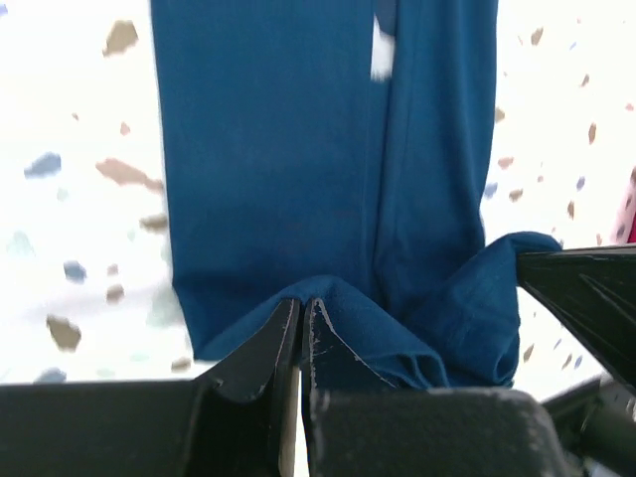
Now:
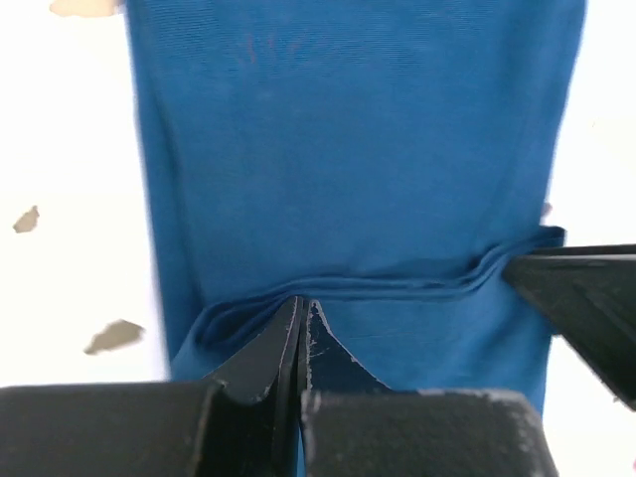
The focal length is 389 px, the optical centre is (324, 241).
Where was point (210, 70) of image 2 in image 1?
out of view
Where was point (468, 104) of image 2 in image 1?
out of view
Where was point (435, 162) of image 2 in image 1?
out of view
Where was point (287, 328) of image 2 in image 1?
on the gripper
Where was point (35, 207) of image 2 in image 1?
out of view
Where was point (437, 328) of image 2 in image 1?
out of view
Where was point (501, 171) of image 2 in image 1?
out of view
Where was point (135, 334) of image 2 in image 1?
out of view
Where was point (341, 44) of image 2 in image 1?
out of view
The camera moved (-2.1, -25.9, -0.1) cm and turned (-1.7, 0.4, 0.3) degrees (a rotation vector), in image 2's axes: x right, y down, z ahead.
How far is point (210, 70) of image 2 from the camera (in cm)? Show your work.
Match in image 1: out of view, so can't triangulate
Depth by eye ≈ 12.8 cm
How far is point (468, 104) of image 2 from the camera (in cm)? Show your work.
Match in image 1: out of view, so can't triangulate
Depth by eye ≈ 18.0 cm
